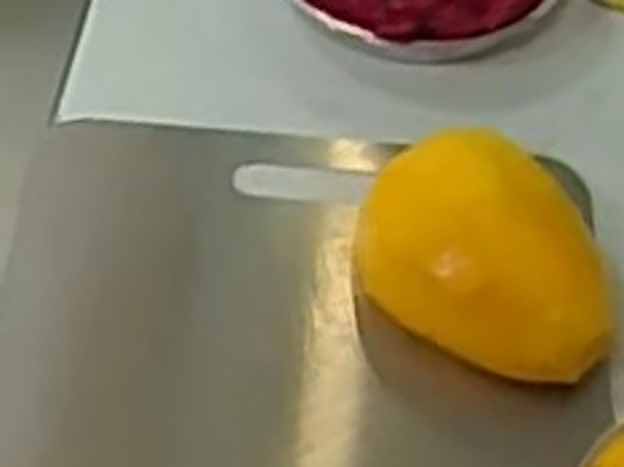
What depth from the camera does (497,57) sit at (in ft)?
2.818

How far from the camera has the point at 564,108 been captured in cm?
83.5

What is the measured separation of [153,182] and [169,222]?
0.024 meters

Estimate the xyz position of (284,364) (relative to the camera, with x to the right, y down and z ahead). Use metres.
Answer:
(-0.014, 0.065, 0.748)

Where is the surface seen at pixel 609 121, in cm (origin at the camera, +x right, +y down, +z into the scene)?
(16.5, -6.2, 82.3)

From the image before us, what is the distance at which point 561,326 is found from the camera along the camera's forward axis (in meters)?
0.689

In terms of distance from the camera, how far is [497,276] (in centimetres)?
69.6

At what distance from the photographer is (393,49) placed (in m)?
0.832

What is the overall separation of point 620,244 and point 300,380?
0.187m

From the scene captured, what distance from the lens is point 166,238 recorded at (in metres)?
0.751

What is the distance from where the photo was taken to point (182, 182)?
2.523 ft

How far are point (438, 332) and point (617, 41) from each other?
25.0 cm

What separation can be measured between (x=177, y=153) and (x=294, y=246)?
0.255 ft

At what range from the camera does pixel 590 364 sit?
0.711 m

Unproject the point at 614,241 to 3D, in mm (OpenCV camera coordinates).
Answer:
(160, 4, 790)

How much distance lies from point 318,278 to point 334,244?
0.072 feet

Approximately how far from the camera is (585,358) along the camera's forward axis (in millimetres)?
703

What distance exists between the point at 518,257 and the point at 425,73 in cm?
19.9
